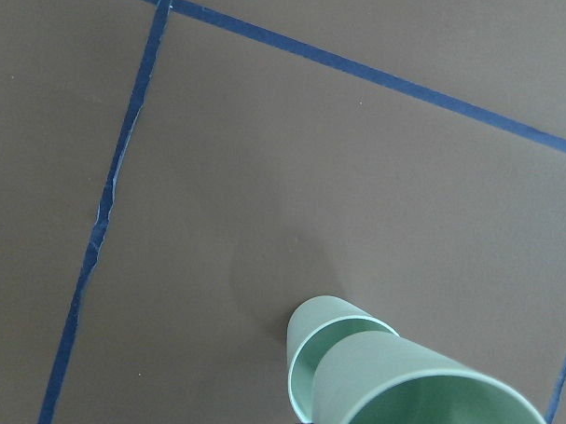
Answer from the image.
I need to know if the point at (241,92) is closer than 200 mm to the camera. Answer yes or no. no
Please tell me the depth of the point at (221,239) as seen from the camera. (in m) 0.321 m
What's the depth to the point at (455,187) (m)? 0.338 m
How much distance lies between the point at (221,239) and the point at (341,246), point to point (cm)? 9.2 cm
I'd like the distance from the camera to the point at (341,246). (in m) 0.332 m
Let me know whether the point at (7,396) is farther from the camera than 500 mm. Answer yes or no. no
